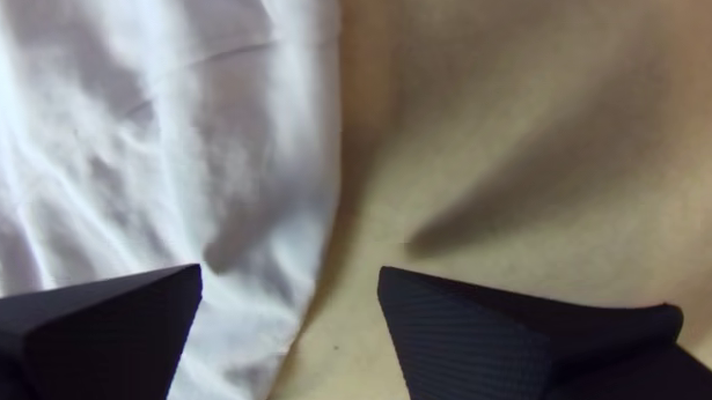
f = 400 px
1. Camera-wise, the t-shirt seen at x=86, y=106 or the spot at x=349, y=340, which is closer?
The t-shirt seen at x=86, y=106
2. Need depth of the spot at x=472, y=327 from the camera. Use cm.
7.2 centimeters
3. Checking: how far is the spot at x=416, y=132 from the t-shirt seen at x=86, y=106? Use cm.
10.4 centimeters
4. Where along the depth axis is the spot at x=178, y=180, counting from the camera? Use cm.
11.1 centimeters
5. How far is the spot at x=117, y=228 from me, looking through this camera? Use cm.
12.6 centimeters
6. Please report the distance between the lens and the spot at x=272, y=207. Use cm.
11.6 centimeters
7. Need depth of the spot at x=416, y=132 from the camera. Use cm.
10.5 centimeters
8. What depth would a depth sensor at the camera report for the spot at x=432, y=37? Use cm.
9.4 centimeters
